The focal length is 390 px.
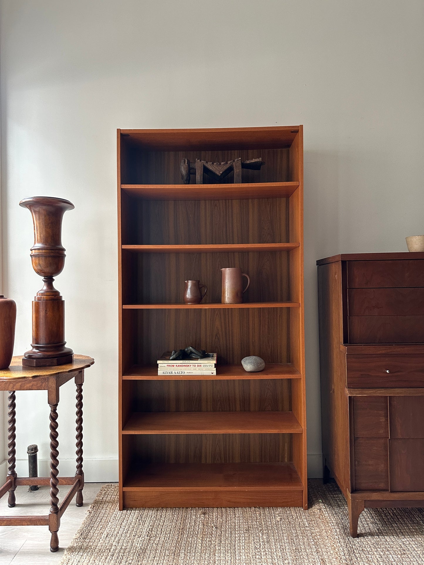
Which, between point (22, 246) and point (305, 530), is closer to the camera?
point (305, 530)

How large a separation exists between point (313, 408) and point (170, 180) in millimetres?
1516

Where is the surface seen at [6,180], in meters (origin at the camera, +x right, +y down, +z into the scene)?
(-1.17, -0.58, 2.22)

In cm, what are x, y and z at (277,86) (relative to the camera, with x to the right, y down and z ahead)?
(37, -110, 220)

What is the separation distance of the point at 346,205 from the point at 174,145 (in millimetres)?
1007

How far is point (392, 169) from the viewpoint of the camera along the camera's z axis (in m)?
2.20

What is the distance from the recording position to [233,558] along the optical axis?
1540 millimetres

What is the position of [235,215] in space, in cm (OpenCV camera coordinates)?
(13, -37, 219)

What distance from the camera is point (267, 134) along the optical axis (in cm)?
193

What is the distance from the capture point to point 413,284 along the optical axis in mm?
1661

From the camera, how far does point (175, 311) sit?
86.0 inches

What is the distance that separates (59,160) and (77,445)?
1.53 m

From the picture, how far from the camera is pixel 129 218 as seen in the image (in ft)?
6.78

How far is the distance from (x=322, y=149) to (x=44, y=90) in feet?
5.29

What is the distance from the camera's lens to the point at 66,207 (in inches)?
69.6

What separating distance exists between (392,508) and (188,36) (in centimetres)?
269

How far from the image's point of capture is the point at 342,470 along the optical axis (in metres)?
1.77

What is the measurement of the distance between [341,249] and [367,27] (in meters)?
1.26

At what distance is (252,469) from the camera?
207cm

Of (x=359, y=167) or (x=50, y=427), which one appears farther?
(x=359, y=167)
